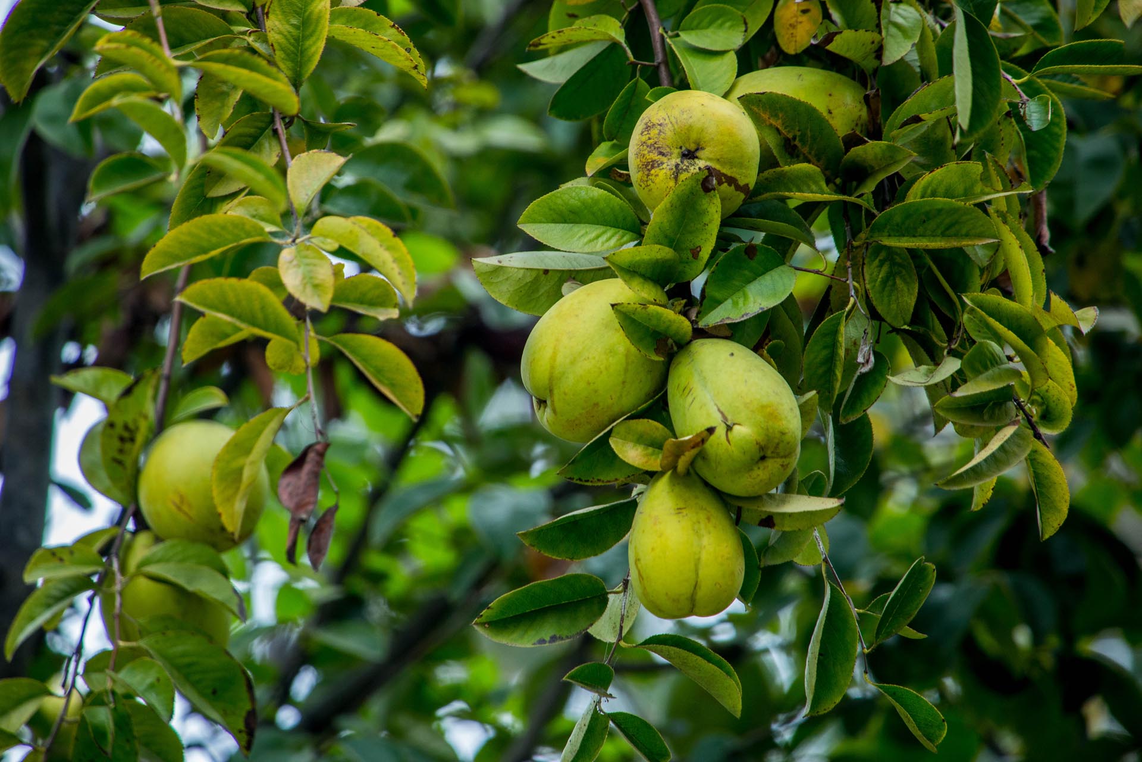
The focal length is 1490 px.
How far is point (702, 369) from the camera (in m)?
0.695
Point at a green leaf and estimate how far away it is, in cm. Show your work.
Position in the image: (536, 277)
Endpoints: (481, 282), (627, 249)
Size in the image = √((627 − 481)² + (282 − 249)²) = 150 px
Physical size ≈ 7.8 cm
Depth = focal length × physical size ÷ size in the image = 1490 × 7.8 ÷ 150 = 77.5 cm
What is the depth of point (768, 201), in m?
0.755
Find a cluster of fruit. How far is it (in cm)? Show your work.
Position in the image: (700, 372)
Endpoints: (659, 615), (709, 94)
Size in the image = √((709 − 659)² + (615 − 94)²) = 523 px
Physical size ≈ 25.1 cm
Depth = focal length × physical size ÷ size in the image = 1490 × 25.1 ÷ 523 = 71.5 cm
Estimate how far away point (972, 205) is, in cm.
72.7
